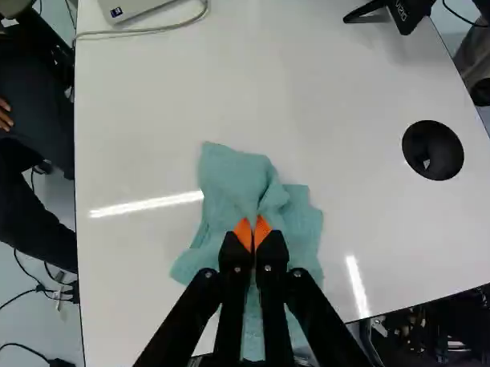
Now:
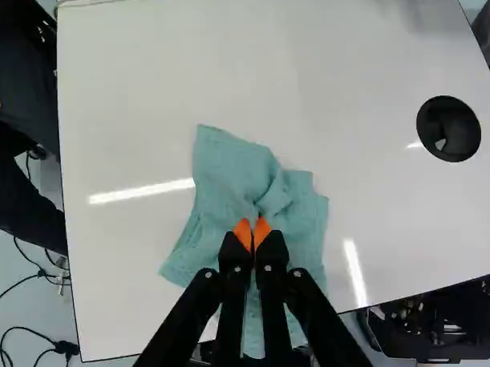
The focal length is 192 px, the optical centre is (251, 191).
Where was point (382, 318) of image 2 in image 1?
[385, 335]
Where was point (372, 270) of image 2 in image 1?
[366, 283]
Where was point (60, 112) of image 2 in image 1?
[77, 134]
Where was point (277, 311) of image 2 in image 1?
on the gripper
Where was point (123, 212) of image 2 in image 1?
[132, 227]
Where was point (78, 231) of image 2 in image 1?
[89, 244]
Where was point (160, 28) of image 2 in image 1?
[171, 61]
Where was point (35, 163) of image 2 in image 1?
[40, 177]
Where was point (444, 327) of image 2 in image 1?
[448, 344]
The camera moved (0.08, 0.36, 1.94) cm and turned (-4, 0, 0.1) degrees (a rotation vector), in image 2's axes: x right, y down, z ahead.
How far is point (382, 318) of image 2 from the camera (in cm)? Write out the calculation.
Same point in image 1: (385, 335)
Lens distortion: small
With the camera's turn undone = (385, 335) rotated by (4, 0, -0.1) degrees = (379, 315)
Parallax in x = 379 - 382 = -3 px, too small to triangulate
Depth: about 81.3 cm
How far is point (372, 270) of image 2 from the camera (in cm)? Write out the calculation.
Same point in image 1: (366, 283)
Lens distortion: small
With the camera's turn undone = (366, 283) rotated by (4, 0, -0.1) degrees = (363, 267)
Parallax in x = 363 - 372 = -9 px, too small to triangulate
Depth: about 22.4 cm
